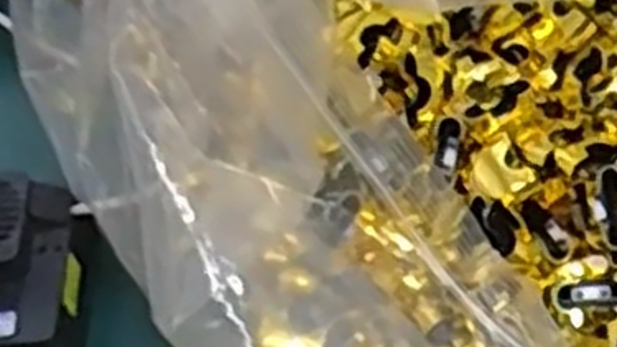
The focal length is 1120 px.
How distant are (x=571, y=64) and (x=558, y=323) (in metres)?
0.107

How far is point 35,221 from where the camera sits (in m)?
0.431

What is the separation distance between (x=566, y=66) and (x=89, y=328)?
0.692 feet

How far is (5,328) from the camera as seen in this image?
410 millimetres

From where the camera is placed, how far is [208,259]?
1.050 ft

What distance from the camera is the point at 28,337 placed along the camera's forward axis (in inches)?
16.07

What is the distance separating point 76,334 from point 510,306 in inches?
6.29

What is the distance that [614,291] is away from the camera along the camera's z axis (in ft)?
1.287

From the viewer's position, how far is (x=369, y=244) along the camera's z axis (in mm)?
414

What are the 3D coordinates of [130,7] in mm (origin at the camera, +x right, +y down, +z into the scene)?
(-51, -48, 339)

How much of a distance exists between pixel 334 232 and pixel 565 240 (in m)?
0.087

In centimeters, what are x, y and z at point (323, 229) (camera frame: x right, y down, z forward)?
(0.6, 2.1, 42.0)

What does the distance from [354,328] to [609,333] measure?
92 mm

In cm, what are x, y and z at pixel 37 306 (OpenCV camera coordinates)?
(-9.7, 4.8, 41.5)

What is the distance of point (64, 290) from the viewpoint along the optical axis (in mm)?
424

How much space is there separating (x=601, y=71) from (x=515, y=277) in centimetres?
9.7

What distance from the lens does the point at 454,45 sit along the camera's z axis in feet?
1.489

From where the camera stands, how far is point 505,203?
41.3cm
